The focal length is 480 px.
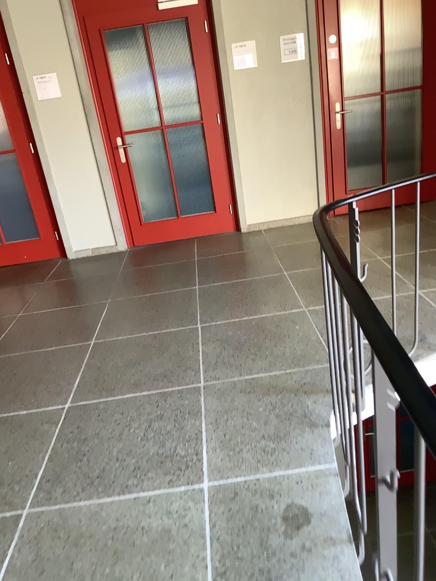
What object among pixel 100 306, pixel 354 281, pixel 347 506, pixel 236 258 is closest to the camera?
pixel 354 281

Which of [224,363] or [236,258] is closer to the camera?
[224,363]

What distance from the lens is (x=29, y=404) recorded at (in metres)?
2.53

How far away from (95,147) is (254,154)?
1514 mm

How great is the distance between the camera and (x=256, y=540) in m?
1.59

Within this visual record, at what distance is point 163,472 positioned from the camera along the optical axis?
1931mm

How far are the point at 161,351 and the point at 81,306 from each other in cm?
112

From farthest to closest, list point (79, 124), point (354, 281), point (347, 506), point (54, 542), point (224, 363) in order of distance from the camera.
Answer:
1. point (79, 124)
2. point (224, 363)
3. point (54, 542)
4. point (347, 506)
5. point (354, 281)

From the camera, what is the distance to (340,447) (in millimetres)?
1489

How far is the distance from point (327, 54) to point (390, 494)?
4227 millimetres

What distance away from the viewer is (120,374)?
268 centimetres

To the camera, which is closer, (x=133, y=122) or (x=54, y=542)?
(x=54, y=542)

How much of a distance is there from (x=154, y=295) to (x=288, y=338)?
129cm

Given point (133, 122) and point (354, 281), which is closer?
point (354, 281)

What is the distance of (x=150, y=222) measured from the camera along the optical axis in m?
5.00

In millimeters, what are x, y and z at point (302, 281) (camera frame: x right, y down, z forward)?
(607, -54, 3537)

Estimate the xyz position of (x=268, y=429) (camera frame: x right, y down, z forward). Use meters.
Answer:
(0.21, 0.60, 2.09)

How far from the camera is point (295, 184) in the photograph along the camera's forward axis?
4.79 metres

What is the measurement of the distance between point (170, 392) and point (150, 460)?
1.59ft

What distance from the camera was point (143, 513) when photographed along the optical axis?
1752mm

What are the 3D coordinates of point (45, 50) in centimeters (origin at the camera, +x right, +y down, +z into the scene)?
(-151, -209, 423)

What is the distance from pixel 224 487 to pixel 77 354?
59.2 inches

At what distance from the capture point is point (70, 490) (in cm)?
191
